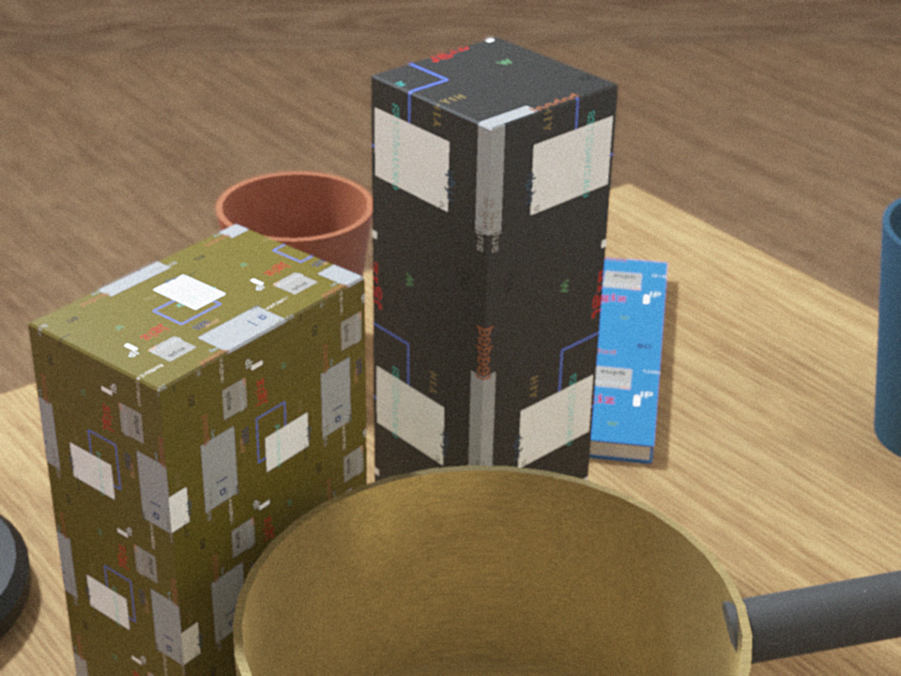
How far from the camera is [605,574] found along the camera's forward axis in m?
0.598

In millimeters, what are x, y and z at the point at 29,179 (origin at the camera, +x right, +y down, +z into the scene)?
(-846, -318, 3176)

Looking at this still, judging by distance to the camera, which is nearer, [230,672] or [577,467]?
[230,672]

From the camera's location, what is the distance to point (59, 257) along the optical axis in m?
2.894

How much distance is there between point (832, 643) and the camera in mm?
525

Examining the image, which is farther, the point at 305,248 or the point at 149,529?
the point at 305,248

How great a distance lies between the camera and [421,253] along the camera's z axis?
2.046ft

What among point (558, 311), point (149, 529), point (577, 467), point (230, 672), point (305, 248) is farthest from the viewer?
point (305, 248)

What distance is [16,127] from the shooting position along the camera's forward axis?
3.399 meters

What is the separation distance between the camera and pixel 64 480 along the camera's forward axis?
564 mm

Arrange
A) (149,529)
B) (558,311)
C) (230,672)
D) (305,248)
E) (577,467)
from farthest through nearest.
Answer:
(305,248) > (577,467) > (558,311) > (230,672) > (149,529)

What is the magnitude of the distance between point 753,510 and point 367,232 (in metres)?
0.236

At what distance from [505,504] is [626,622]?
0.064m

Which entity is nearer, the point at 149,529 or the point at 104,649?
the point at 149,529

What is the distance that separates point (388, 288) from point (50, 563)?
194 mm

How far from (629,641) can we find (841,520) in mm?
168

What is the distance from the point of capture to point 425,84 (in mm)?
602

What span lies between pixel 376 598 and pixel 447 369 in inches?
3.79

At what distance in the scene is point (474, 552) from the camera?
2.002 feet

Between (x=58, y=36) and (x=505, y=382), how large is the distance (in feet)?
10.974

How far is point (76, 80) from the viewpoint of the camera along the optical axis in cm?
363.5

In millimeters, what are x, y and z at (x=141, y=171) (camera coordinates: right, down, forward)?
(-630, -339, 3219)

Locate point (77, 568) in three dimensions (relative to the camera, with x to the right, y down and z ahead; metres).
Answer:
(-0.138, 0.085, 0.584)
